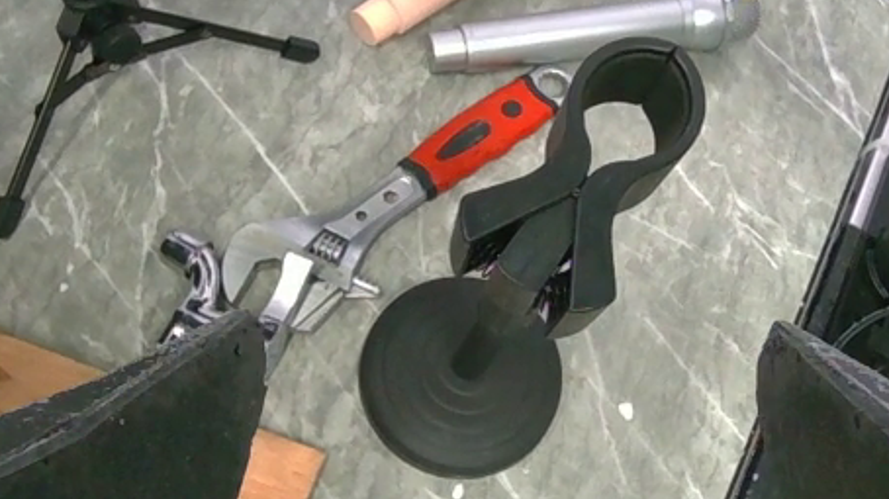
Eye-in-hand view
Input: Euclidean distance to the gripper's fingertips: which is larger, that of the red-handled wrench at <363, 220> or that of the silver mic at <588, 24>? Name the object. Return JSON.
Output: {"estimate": "silver mic"}
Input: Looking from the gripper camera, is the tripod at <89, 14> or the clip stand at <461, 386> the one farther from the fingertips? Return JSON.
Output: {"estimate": "tripod"}
